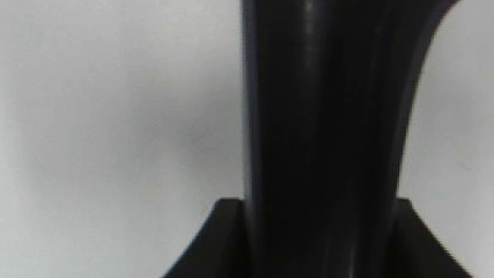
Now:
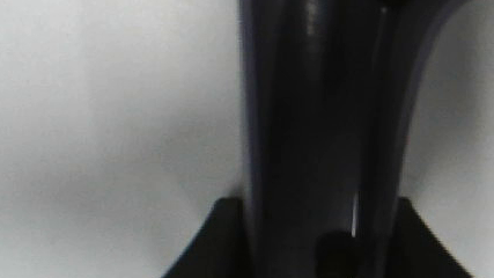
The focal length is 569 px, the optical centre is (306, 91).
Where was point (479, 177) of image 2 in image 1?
[490, 175]
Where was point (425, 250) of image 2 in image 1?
on the gripper
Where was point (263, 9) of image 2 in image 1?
moved
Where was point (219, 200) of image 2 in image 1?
on the gripper
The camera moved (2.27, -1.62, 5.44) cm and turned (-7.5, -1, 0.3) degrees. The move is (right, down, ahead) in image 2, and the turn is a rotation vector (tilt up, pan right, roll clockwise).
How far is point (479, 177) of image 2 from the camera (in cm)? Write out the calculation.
In image 1: (490, 175)
Lens distortion: small
Without the rotation = (490, 175) rotated by (7.5, 1, -0.3) degrees = (499, 99)
Shift in y = 99 − 177 = -78 px
Pixels from centre = 99 − 91 = 8 px
Depth = (focal length × move down − pixels from centre × move ahead) ÷ shift = (569 × (-1.62) − 8 × 5.44) ÷ (-78) = (-921.78 − 43.52) ÷ (-78) = -965.3 ÷ (-78) = 12.4 cm
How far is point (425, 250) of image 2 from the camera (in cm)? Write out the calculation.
In image 1: it moves with the camera, so can't triangulate
Estimated depth ≈ 9.4 cm
